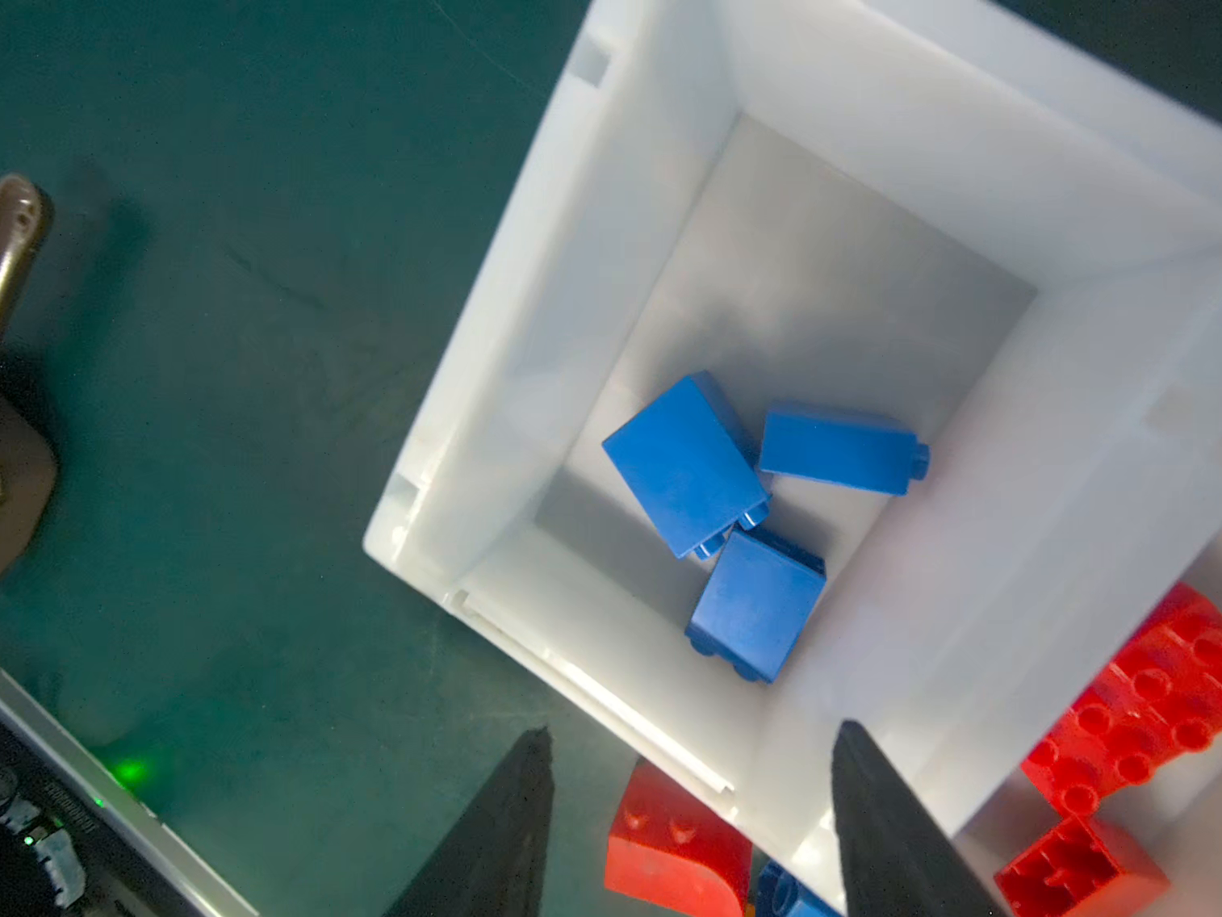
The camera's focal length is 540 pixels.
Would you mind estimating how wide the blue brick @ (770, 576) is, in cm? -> 3.1
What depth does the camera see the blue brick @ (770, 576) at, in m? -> 0.162
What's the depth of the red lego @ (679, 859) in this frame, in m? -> 0.173
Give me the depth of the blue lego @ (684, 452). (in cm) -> 15.1
